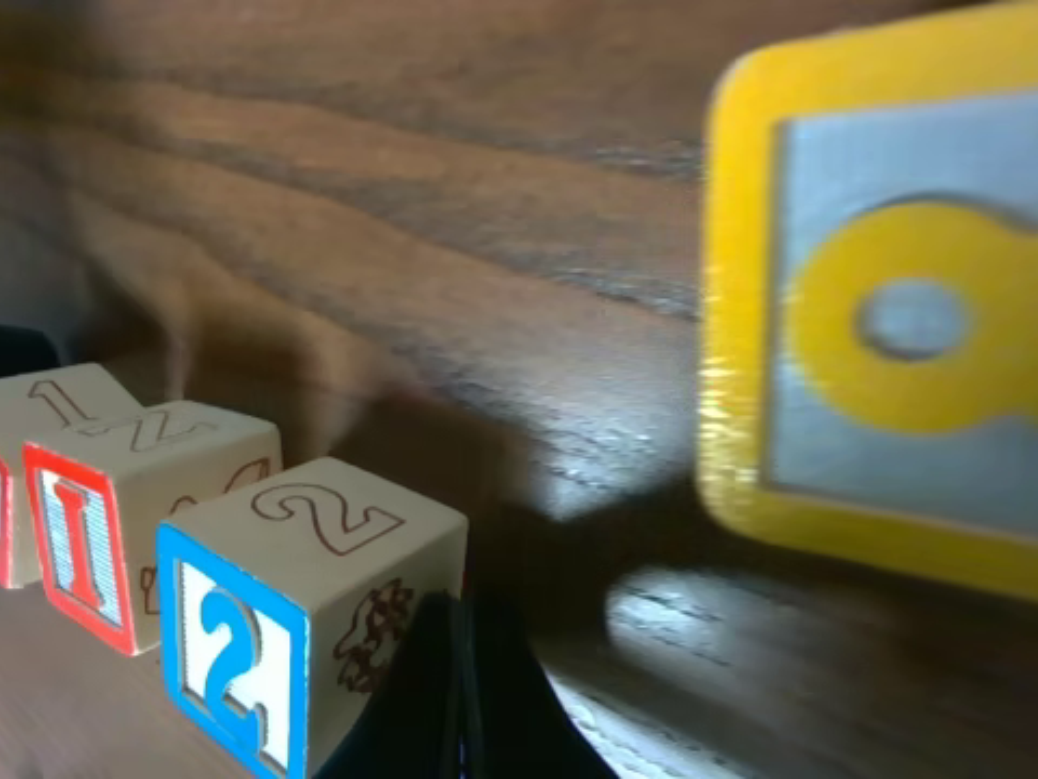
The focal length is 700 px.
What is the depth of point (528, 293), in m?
0.085
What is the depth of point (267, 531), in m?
0.087
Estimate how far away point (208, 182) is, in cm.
11.8
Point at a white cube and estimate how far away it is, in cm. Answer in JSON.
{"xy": [308, 561], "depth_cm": 8.1}
